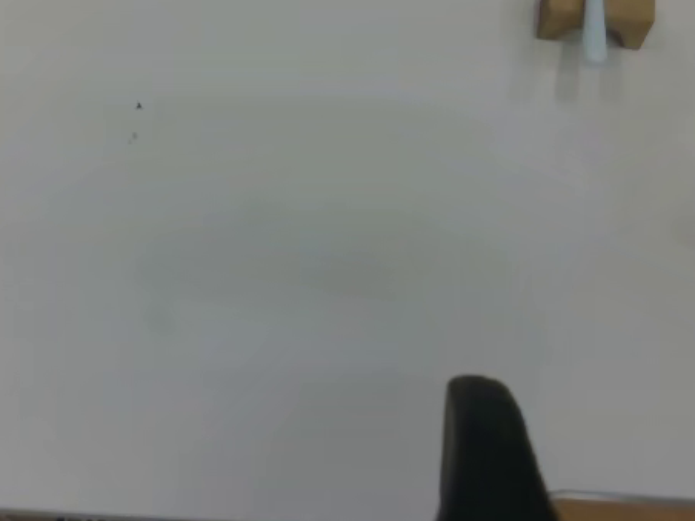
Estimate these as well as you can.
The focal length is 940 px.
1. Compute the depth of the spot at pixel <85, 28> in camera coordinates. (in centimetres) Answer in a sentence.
The depth is 57.2 centimetres.
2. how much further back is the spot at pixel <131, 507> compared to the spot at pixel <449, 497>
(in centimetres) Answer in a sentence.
I'd say 36.1 centimetres.
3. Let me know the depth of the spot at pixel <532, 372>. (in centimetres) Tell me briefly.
49.3 centimetres or so.
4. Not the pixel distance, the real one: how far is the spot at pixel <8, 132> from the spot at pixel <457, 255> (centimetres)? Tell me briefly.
Straight line: 26.8 centimetres.
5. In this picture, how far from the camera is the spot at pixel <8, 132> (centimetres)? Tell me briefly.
Roughly 54.1 centimetres from the viewpoint.
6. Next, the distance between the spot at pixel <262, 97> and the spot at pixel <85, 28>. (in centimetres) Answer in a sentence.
The distance is about 12.1 centimetres.
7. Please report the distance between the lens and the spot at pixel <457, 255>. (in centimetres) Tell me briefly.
About 51.9 centimetres from the camera.
